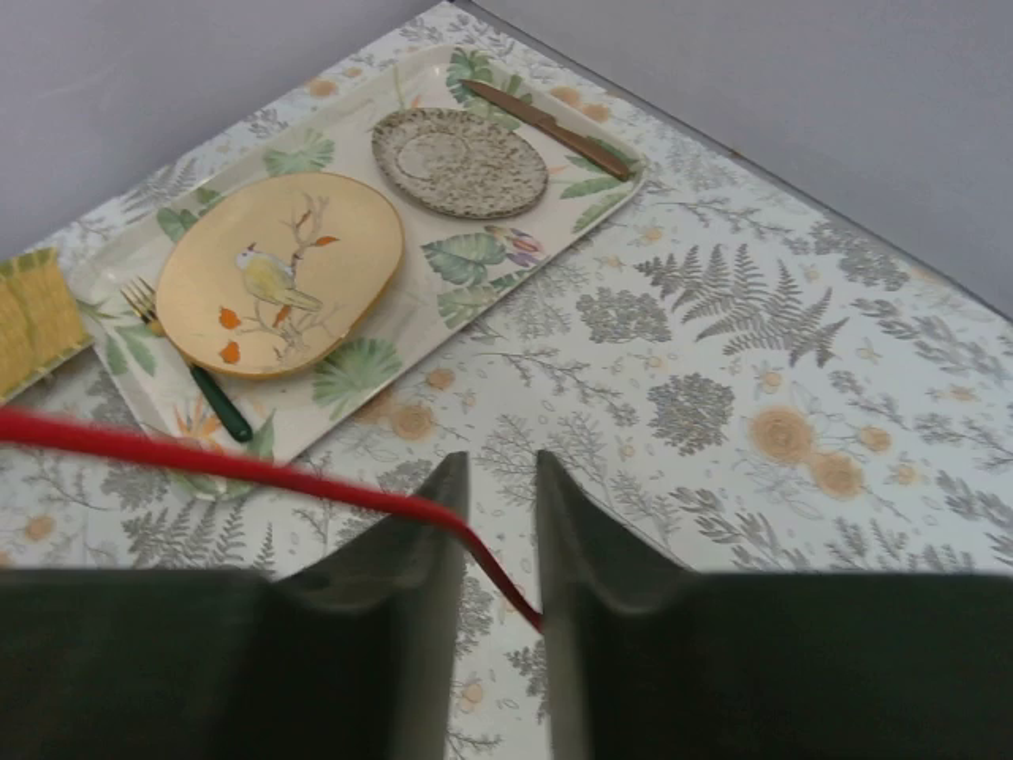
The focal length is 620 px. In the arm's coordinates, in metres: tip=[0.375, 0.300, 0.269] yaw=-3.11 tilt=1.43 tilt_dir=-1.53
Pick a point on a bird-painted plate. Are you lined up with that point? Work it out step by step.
Bird-painted plate: pixel (269, 281)
Going straight down, the gripper lands at: (556, 645)
Error right in the picture ~ -0.221 m
Error up in the picture ~ 0.278 m
Picture right, in the arm's axes = (cos(yaw), sin(yaw)) = (cos(-3.11), sin(-3.11)) = (-1.000, -0.032)
Picture up, in the arm's axes = (-sin(yaw), cos(yaw)) = (0.032, -1.000)
Move = error right * picture right + error up * picture up = -0.221 * (-1.000, -0.032) + 0.278 * (0.032, -1.000) = (0.230, -0.271) m
New position = tip + move = (0.375, 0.300) + (0.230, -0.271) = (0.605, 0.029) m
Distance to move = sqrt(0.230**2 + (-0.271)**2) = 0.355 m
Lined up (within 0.02 m)? 0.355 >= 0.02, so no
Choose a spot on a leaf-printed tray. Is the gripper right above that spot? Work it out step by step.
Leaf-printed tray: pixel (462, 265)
Going straight down, the gripper lands at: (556, 645)
Error right in the picture ~ -0.063 m
Error up in the picture ~ 0.286 m
Picture right, in the arm's axes = (cos(yaw), sin(yaw)) = (cos(-3.11), sin(-3.11)) = (-1.000, -0.032)
Picture up, in the arm's axes = (-sin(yaw), cos(yaw)) = (0.032, -1.000)
Move = error right * picture right + error up * picture up = -0.063 * (-1.000, -0.032) + 0.286 * (0.032, -1.000) = (0.072, -0.284) m
New position = tip + move = (0.375, 0.300) + (0.072, -0.284) = (0.447, 0.016) m
Distance to move = sqrt(0.072**2 + (-0.284)**2) = 0.293 m
Lined up (within 0.02 m)? 0.293 >= 0.02, so no
